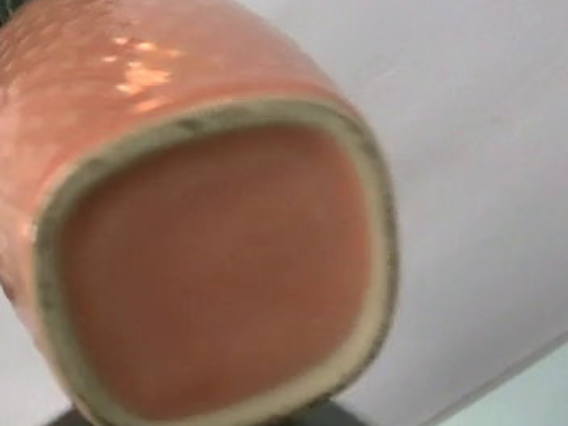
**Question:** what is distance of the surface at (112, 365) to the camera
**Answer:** 70mm.

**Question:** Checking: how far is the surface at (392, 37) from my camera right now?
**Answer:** 634mm.

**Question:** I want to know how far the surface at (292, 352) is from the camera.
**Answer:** 77mm.

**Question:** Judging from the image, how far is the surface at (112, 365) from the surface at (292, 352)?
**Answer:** 22mm.

